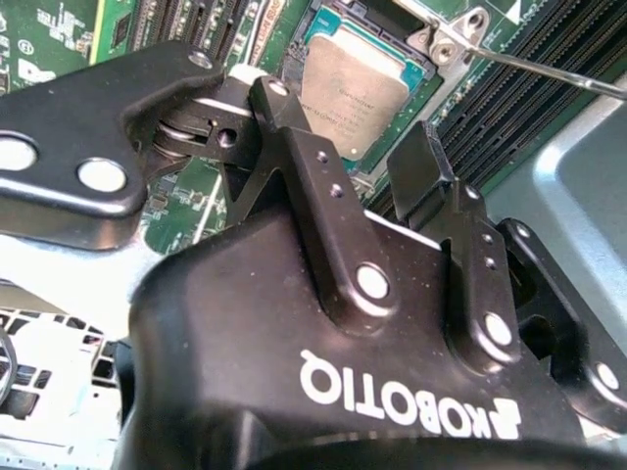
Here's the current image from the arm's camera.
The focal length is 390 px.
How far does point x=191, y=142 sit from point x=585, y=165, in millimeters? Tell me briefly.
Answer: Going straight from point x=585, y=165 to point x=191, y=142 covers 152mm.
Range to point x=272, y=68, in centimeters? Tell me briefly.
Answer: The distance between the lens and point x=272, y=68 is 14.7cm.
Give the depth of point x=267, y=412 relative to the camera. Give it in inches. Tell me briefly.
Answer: Point x=267, y=412 sits 1.9in from the camera.
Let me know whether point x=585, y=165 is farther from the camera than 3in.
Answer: Yes.
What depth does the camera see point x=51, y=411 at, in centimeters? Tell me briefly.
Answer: From the lens, point x=51, y=411 is about 21.1cm away.
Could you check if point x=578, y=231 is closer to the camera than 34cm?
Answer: Yes.
